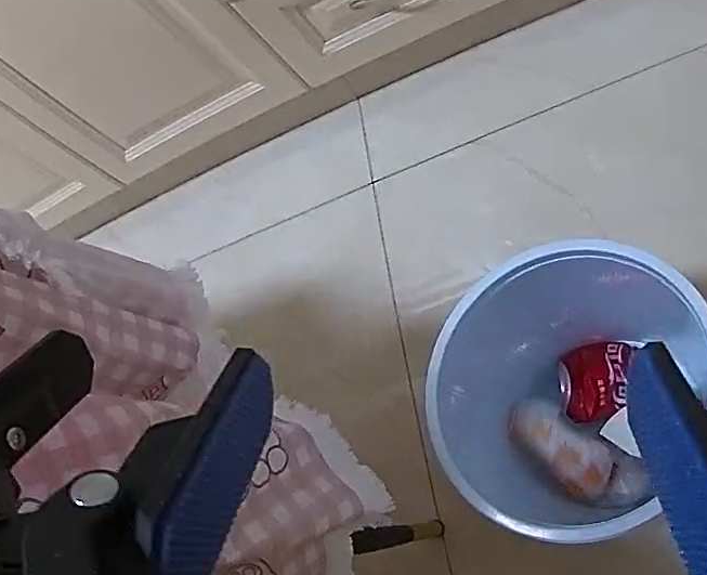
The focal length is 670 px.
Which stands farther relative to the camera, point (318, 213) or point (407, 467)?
point (318, 213)

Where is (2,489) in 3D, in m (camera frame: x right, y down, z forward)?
(-0.072, 0.043, 0.119)

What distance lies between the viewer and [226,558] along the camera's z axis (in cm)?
36.0

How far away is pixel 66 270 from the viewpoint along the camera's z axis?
1.402 ft

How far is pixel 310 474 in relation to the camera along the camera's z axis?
0.438 meters

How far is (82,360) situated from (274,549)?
270 mm

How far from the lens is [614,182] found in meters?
0.802

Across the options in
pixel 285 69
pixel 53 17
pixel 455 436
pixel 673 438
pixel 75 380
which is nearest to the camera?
pixel 673 438

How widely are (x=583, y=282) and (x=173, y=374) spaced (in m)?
0.360

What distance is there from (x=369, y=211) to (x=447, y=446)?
1.661 feet

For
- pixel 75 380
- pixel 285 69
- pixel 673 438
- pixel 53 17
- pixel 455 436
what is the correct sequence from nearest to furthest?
pixel 673 438
pixel 75 380
pixel 455 436
pixel 53 17
pixel 285 69

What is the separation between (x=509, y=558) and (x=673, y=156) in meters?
0.540

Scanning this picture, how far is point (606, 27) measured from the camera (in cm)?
86.8

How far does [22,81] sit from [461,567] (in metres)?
0.900

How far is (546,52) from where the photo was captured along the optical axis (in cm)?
90.6

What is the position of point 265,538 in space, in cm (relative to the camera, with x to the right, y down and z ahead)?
(-5.6, 15.3, 38.6)

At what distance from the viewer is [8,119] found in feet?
3.135

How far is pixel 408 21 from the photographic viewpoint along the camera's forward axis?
89.4cm

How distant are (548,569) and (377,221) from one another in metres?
0.533

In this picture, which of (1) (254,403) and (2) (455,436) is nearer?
(1) (254,403)

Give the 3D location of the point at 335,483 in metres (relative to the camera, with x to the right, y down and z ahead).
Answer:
(-0.015, 0.135, 0.448)

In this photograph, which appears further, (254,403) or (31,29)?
(31,29)

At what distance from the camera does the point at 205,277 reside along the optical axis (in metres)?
1.102
